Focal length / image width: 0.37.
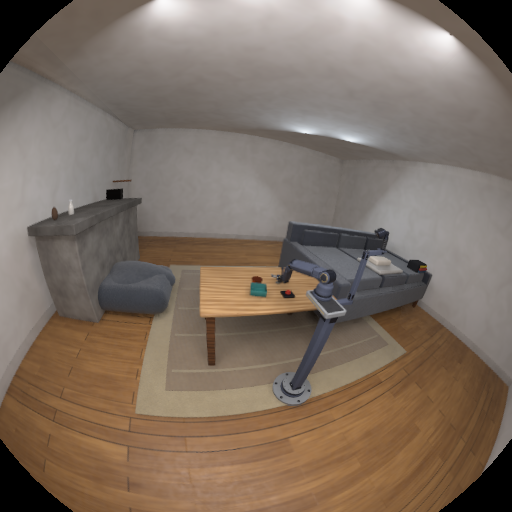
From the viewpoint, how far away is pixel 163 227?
4.79 metres

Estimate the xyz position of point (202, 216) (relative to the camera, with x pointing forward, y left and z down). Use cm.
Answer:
(497.3, 146.6, -108.2)

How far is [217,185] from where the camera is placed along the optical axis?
475.2 centimetres

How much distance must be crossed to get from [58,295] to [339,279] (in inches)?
131.03

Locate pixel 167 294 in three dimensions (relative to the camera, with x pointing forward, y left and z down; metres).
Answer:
(2.102, 1.077, 0.469)

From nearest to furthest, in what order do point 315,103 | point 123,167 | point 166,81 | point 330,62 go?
point 330,62, point 166,81, point 315,103, point 123,167

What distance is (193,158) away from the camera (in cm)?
430.3

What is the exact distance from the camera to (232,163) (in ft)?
15.14

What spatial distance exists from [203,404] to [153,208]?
15.761 ft

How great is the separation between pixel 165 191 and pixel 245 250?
2.67 m

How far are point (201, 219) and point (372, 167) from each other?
5.00 meters

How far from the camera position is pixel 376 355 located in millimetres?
1755

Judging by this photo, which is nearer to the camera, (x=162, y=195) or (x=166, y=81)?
(x=166, y=81)

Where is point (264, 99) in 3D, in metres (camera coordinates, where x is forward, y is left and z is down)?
(2.176, -0.128, -2.364)

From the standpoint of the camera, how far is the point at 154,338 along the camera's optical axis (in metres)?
1.69

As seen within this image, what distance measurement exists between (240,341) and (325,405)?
1104 millimetres

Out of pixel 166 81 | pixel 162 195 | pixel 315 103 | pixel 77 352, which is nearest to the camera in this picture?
pixel 77 352

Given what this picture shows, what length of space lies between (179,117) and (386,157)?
4.89m

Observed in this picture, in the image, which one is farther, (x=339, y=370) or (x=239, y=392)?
(x=339, y=370)

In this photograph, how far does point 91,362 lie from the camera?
1.14m

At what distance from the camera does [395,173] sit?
3437mm

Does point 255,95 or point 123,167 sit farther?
point 123,167

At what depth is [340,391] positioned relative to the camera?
1360mm
